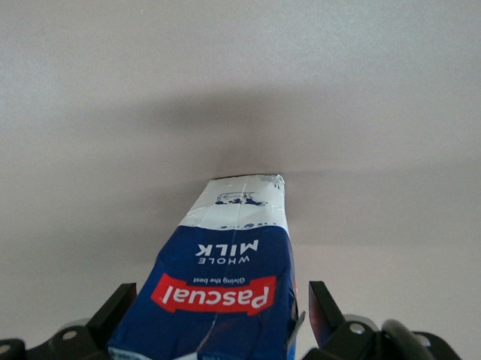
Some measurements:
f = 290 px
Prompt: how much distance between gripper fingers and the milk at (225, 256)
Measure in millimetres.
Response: 19

